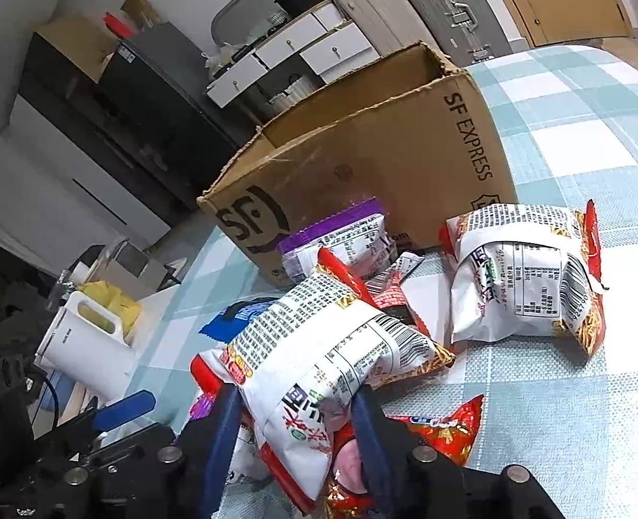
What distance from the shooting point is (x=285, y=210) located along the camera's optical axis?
226 mm

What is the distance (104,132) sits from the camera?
237.5 centimetres

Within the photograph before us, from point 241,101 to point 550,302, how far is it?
2590 mm

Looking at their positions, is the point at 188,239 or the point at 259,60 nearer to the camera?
the point at 259,60

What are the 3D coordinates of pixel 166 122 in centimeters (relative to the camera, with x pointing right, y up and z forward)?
(-121.2, 119.0, 230.1)

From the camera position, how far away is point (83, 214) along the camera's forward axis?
9.341ft

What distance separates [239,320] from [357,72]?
261 millimetres

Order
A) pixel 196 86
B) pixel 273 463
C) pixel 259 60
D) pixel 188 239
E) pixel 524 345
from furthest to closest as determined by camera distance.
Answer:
pixel 188 239, pixel 196 86, pixel 259 60, pixel 524 345, pixel 273 463

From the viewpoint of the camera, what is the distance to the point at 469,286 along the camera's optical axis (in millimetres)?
144

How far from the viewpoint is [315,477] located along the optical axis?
0.347ft

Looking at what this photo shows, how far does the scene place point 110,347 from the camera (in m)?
0.685

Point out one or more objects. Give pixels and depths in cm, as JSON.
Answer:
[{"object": "white appliance", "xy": [86, 340], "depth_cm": 63.0}, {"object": "orange-red bag", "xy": [433, 435], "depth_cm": 11.4}]

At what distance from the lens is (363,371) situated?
0.375ft

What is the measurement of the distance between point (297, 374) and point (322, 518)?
0.316 feet

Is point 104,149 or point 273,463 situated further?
point 104,149

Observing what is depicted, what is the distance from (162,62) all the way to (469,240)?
9.061ft

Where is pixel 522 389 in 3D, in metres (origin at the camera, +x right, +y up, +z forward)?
(0.101, -0.058, 0.125)

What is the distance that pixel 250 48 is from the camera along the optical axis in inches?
71.43
